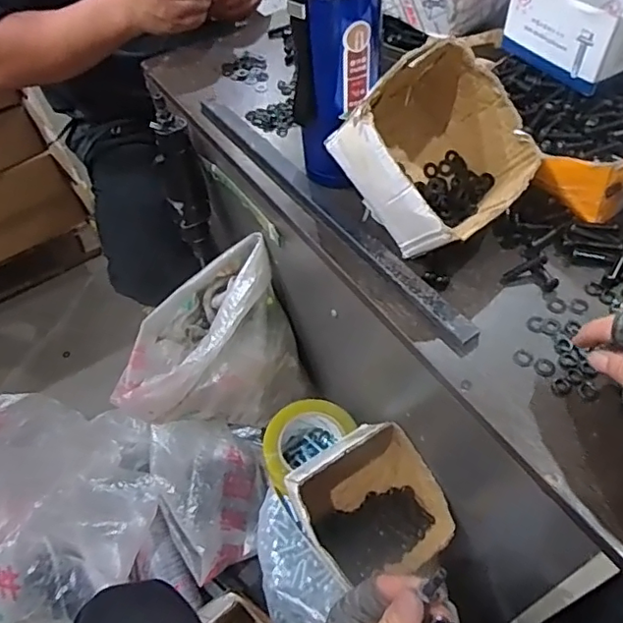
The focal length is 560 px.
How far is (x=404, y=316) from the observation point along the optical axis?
1.578ft

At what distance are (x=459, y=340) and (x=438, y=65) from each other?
25.7 centimetres

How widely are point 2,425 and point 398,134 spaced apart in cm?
82.8

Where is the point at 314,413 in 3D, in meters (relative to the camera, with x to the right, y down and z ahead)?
(0.004, 0.124, 0.687)

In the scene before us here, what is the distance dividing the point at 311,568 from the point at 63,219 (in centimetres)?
94.9

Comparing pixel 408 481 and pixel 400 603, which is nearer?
pixel 400 603

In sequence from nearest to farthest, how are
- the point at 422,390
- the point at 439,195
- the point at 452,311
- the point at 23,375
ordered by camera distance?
1. the point at 452,311
2. the point at 439,195
3. the point at 422,390
4. the point at 23,375

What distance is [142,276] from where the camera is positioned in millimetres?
902

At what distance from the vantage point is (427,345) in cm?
46.1

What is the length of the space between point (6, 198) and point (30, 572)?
74.7 cm

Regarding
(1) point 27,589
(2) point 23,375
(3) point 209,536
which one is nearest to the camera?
(1) point 27,589

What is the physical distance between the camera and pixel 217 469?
0.90 meters

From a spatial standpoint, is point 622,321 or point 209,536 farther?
point 209,536

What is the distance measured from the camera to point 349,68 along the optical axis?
0.48 meters

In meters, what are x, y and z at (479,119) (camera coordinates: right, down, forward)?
(0.157, -0.180, 0.526)

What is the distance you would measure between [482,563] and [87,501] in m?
0.56

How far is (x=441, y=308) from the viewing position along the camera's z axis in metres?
0.47

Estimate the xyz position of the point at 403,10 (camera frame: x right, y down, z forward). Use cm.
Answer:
(10.3, -33.7, 62.9)

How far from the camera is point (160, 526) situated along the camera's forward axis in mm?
900

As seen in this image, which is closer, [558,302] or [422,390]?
[558,302]

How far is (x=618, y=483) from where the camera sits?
15.15 inches

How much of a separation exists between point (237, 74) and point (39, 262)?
2.635ft

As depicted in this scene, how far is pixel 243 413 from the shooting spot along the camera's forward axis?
2.657ft
